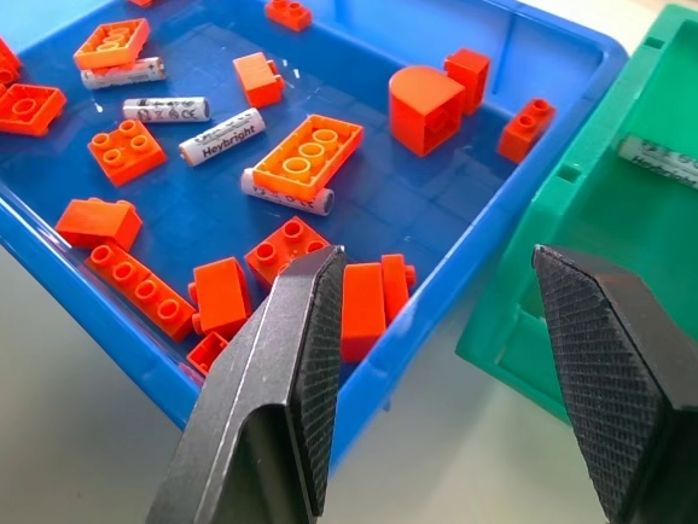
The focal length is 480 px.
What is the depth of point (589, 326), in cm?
7.6
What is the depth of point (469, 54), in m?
0.252
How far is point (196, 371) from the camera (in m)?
0.187
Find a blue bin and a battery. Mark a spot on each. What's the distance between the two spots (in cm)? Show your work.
Blue bin: at (498, 17), depth ~ 24.0 cm
Battery: at (221, 135), depth ~ 25.8 cm
Gap across the image ~ 15.6 cm
Depth gap = 25.8 - 24.0 = 1.8 cm
Distance = sqrt(gap across the image**2 + depth gap**2) = sqrt(15.6**2 + 1.8**2) = 15.7 cm
